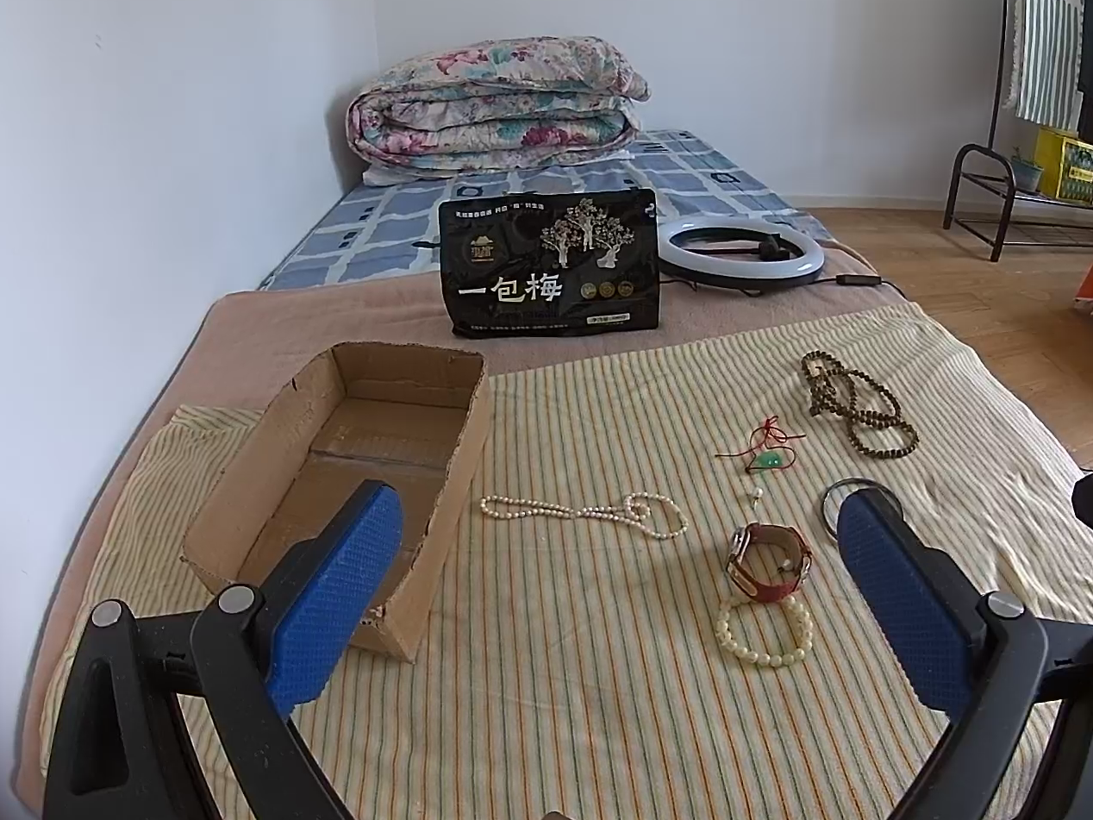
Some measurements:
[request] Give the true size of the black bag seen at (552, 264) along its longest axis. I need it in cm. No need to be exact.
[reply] 23 cm
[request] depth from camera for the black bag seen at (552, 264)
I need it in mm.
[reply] 561 mm
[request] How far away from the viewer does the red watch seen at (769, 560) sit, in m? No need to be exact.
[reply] 0.33 m
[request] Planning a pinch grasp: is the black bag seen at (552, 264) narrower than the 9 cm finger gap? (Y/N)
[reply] N
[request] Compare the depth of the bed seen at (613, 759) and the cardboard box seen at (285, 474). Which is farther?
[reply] the cardboard box
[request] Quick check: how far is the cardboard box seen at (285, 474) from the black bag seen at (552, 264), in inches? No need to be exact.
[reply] 13 in
